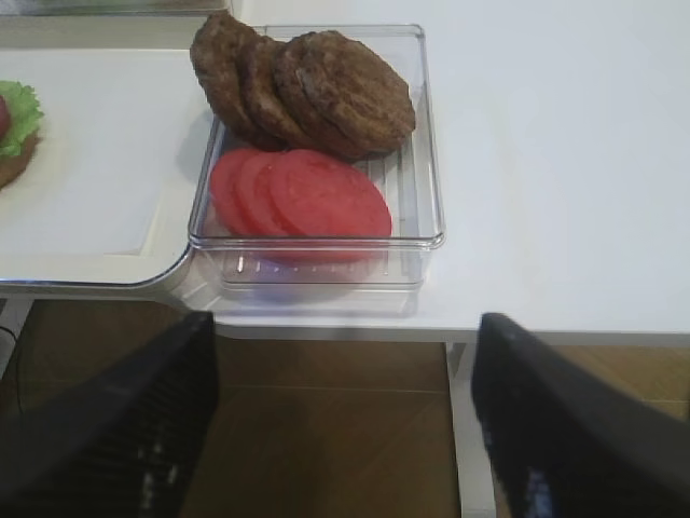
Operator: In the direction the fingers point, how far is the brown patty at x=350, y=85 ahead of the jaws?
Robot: 25.4 cm more.
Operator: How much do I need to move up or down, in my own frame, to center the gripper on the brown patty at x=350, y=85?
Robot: Move 3.6 cm up.
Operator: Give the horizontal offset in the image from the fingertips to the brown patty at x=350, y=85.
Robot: Something like 0.4 cm to the right.
